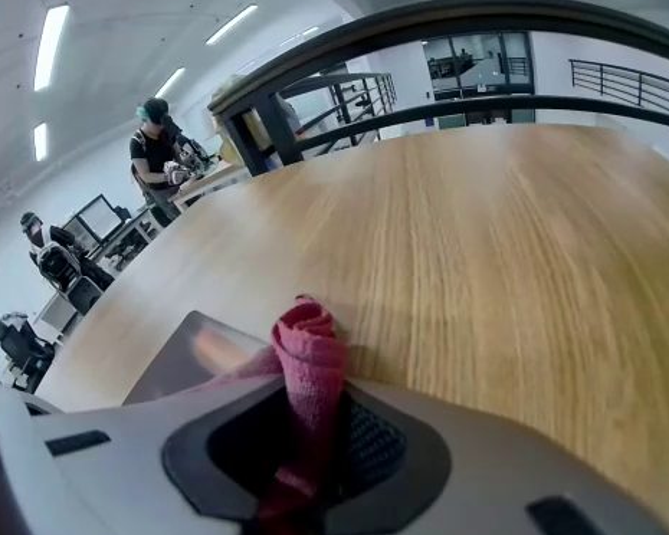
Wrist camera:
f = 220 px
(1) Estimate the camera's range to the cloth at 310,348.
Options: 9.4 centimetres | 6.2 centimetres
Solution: 9.4 centimetres
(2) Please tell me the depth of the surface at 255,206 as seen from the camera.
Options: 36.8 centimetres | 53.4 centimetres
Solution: 36.8 centimetres
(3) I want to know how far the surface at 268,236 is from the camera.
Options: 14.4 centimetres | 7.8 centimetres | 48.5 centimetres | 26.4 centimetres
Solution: 26.4 centimetres
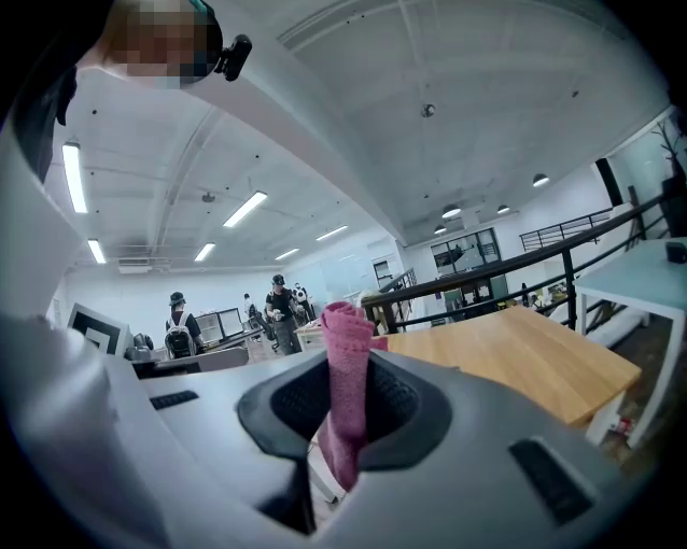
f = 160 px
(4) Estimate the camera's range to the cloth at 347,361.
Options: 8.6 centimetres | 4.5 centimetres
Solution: 8.6 centimetres
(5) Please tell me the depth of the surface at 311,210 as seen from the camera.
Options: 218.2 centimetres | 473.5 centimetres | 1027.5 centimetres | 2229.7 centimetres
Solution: 473.5 centimetres
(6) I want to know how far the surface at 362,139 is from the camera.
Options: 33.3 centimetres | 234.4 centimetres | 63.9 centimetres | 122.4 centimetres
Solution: 234.4 centimetres
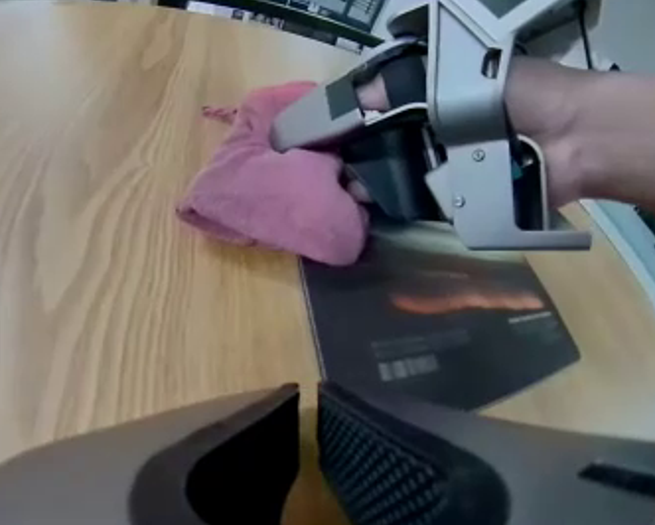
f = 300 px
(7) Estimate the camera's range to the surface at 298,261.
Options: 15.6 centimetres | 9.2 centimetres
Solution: 15.6 centimetres
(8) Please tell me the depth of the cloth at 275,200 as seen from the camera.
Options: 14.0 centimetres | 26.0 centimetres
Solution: 14.0 centimetres
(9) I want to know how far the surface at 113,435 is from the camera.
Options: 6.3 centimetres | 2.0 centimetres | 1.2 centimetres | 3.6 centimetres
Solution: 6.3 centimetres
